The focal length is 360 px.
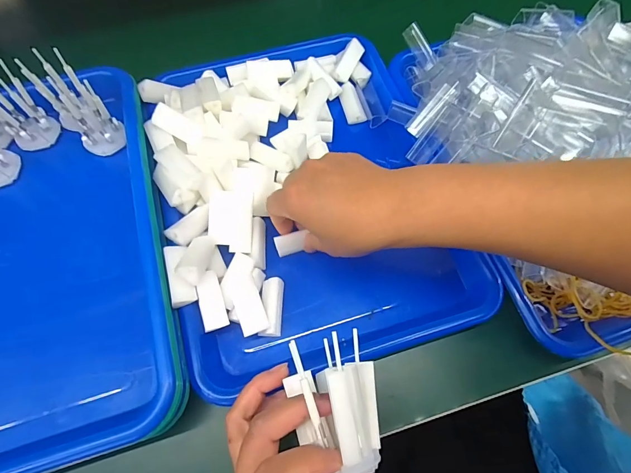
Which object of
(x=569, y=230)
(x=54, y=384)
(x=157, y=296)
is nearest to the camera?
(x=569, y=230)

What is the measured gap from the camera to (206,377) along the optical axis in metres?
0.261

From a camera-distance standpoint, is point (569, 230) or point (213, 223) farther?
point (213, 223)

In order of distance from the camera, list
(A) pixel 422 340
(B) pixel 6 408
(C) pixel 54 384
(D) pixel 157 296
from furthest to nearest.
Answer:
(C) pixel 54 384
(B) pixel 6 408
(A) pixel 422 340
(D) pixel 157 296

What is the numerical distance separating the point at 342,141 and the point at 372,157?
0.037 meters

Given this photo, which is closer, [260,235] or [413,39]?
[260,235]

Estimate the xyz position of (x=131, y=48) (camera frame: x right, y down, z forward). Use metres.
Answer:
(-0.465, -0.475, 0.902)

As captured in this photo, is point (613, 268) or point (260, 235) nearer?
point (613, 268)

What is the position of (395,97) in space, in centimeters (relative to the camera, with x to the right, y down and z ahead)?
(8.3, -14.5, 37.2)

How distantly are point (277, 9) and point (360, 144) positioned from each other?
85.7 centimetres

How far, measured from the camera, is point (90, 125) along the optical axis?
0.323 m

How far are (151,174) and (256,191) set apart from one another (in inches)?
3.63

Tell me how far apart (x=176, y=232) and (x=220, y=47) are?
0.897 meters

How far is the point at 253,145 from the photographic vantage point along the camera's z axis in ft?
1.131

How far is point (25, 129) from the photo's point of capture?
319mm

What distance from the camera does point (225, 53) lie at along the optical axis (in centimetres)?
101.6

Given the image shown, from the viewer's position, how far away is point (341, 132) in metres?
0.383

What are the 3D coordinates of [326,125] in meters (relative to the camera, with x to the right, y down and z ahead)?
(0.011, -0.112, 0.360)

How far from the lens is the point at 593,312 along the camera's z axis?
288mm

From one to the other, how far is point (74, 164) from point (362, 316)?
332mm

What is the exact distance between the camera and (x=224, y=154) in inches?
12.80

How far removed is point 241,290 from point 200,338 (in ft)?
0.154

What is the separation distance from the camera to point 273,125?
36.3 centimetres
